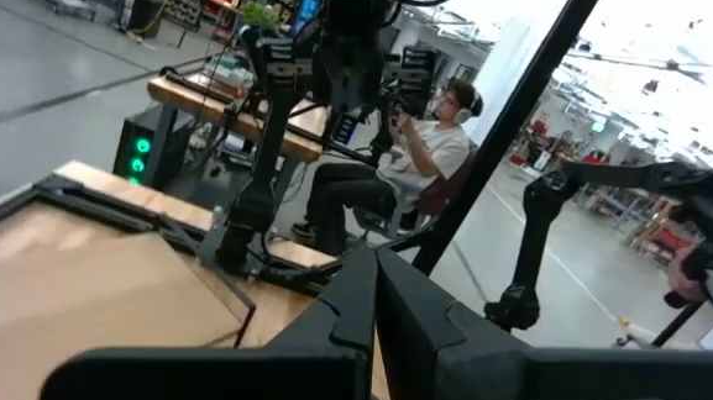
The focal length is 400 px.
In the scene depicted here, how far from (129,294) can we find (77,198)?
442 millimetres

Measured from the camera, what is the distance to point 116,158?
212.4 centimetres

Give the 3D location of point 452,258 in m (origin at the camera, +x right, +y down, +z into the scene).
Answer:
(0.849, 0.519, 3.571)

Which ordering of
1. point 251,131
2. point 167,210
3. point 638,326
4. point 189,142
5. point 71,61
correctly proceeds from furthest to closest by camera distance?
point 638,326, point 71,61, point 189,142, point 251,131, point 167,210

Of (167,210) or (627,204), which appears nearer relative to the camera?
(167,210)

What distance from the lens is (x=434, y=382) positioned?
61 mm

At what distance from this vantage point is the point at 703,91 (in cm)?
396.3

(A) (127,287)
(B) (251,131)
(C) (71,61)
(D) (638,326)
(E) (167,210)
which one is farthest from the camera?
(D) (638,326)

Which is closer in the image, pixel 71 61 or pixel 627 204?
pixel 71 61

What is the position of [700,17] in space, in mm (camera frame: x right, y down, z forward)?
(3190, -1695, 3785)

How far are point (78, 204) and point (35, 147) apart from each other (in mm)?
2092

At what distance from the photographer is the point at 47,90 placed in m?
2.94

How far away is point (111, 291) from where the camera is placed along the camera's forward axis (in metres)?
0.43

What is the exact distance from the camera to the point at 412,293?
0.256 feet

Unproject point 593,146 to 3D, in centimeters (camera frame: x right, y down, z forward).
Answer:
(270.6, -61.5, 462.2)

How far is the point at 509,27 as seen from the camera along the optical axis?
444.6 centimetres

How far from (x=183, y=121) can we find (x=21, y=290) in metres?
1.90

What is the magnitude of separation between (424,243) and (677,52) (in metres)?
4.63

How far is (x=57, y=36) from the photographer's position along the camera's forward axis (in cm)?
408.7

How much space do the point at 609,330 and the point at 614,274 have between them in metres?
1.45

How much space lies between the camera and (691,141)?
4.07m

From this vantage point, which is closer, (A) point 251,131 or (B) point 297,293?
(B) point 297,293

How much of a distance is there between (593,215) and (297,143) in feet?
17.57
